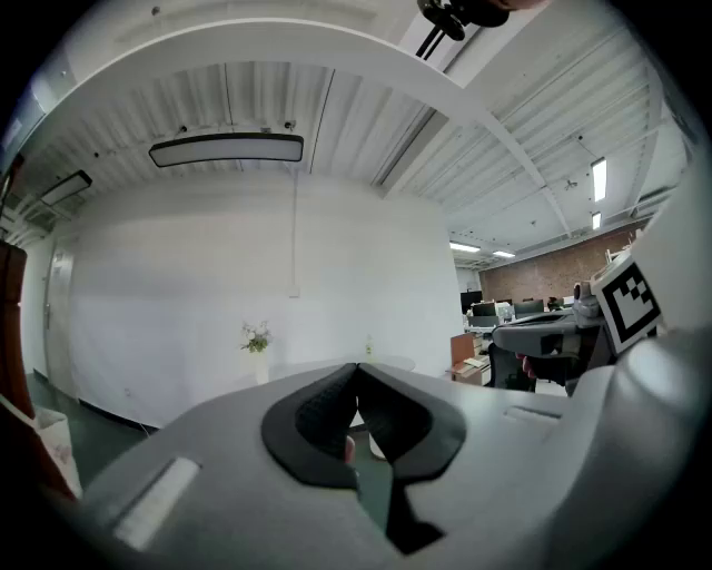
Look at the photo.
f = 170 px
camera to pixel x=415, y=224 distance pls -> About 1.93 m.
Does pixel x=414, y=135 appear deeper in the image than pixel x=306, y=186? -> No.
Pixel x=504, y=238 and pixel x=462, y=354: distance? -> About 3.94 m.
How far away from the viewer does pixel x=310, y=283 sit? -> About 1.38 m.
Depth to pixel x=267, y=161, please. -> About 1.32 m.
